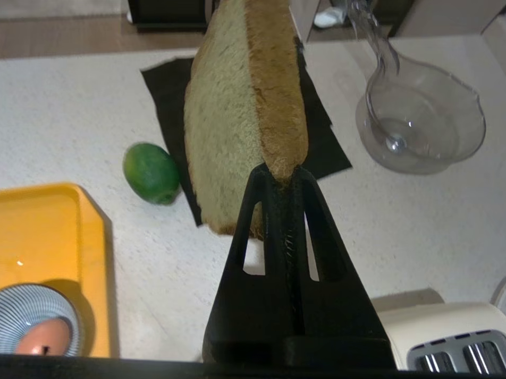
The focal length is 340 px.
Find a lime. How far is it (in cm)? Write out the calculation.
Pixel: (150, 172)
Opposite edges: (127, 149), (176, 197)
Size in pixels = √((176 - 127)² + (197 - 149)²) = 69 px
Physical size ≈ 8.7 cm
Distance from the camera = focal length × physical size / size in pixels = 340 × 8.7 / 69 = 42.9 cm
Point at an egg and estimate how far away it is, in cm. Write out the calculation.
Pixel: (45, 337)
Opposite edges: (23, 337), (70, 337)
Size in pixels = 70 - 23 = 47 px
Physical size ≈ 4.6 cm
Distance from the camera = focal length × physical size / size in pixels = 340 × 4.6 / 47 = 33.3 cm
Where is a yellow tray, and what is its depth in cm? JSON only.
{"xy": [11, 227], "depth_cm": 43.7}
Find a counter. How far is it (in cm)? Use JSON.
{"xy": [11, 105], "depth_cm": 51.3}
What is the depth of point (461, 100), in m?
0.508
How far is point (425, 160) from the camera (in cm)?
45.2
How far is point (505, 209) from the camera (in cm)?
53.4
